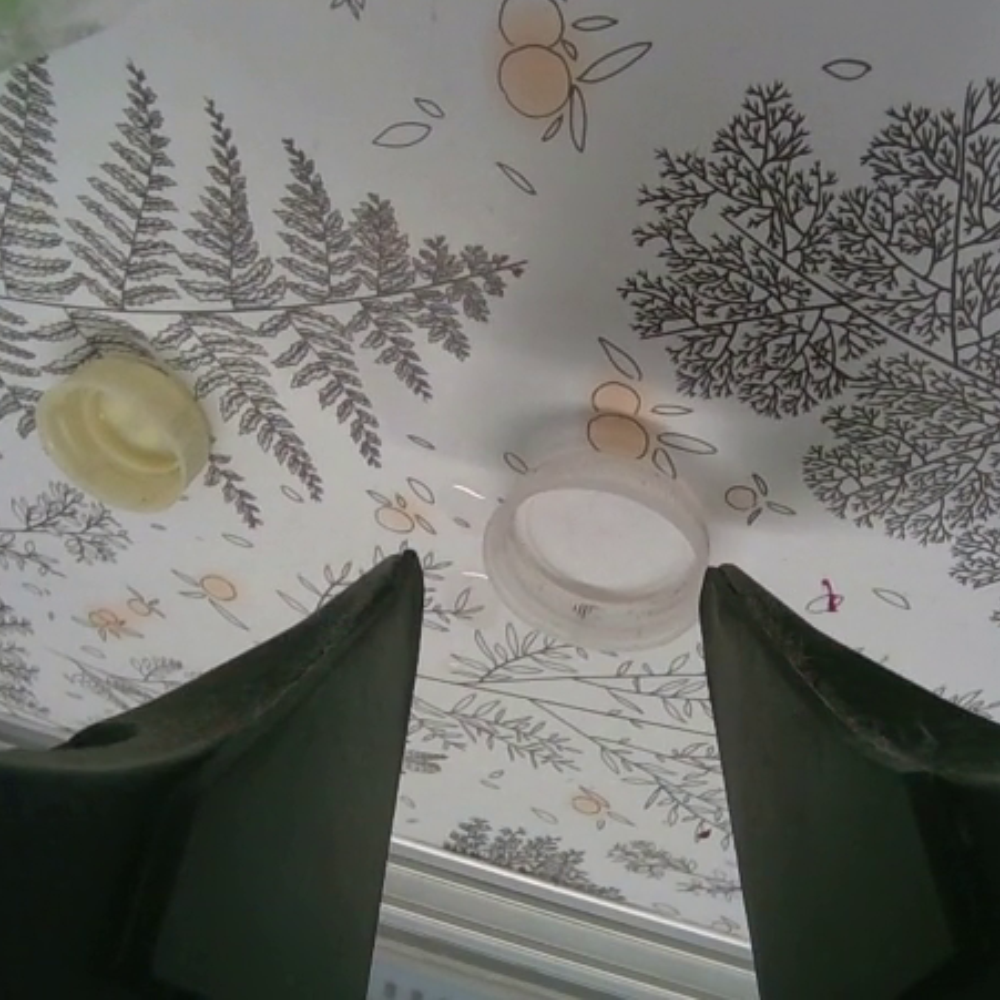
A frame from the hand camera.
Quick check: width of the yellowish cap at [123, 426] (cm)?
Roughly 3 centimeters.
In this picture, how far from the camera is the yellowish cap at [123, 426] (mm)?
Roughly 174 millimeters.
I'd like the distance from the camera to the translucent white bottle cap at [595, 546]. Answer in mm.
Roughly 170 millimeters.
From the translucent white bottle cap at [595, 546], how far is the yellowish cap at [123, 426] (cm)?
Roughly 10 centimeters.
